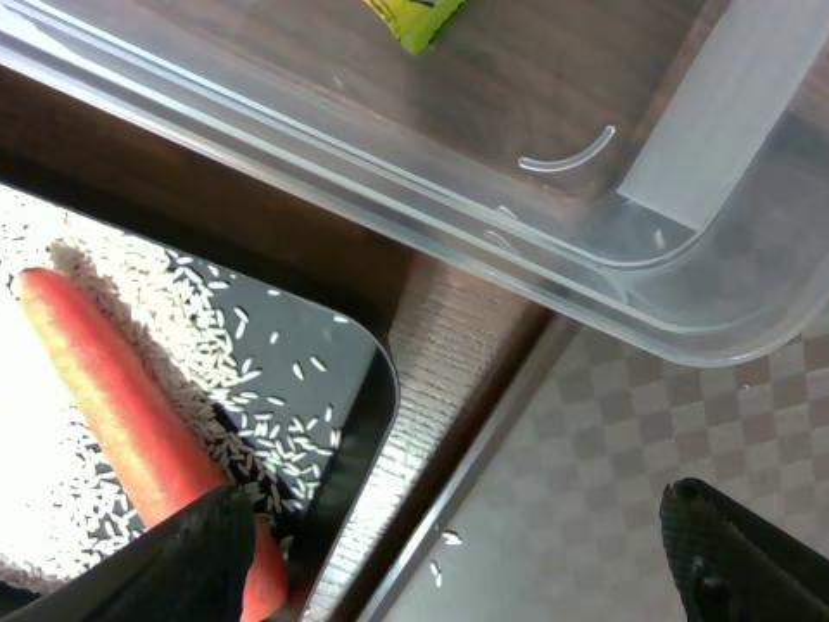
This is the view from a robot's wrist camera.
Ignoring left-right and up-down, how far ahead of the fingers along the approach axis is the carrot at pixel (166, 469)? 7.0 cm
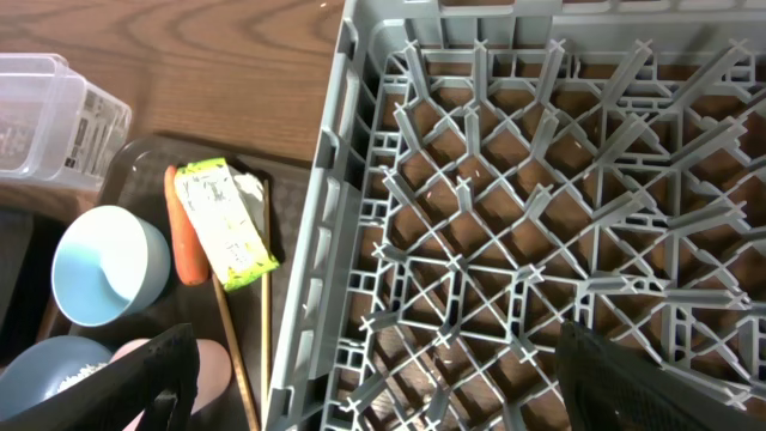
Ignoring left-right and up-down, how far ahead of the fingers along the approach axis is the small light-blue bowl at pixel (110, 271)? 27.3 cm
